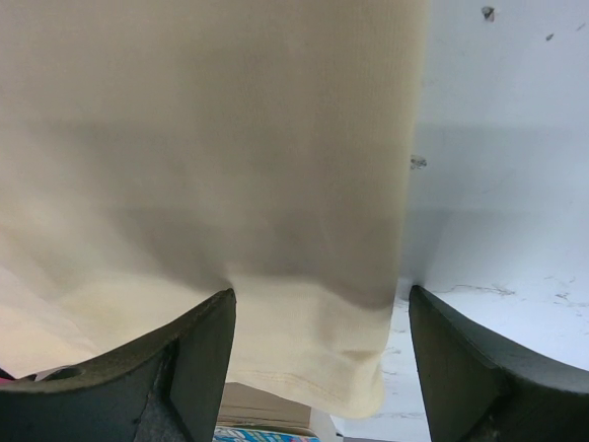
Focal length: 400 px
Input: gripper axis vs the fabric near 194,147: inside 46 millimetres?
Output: no
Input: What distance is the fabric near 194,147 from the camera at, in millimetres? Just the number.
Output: 98
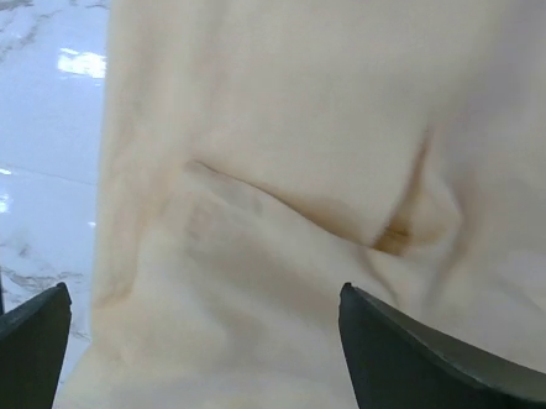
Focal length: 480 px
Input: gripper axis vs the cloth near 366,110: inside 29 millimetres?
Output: no
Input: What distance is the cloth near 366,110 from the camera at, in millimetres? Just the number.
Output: 183
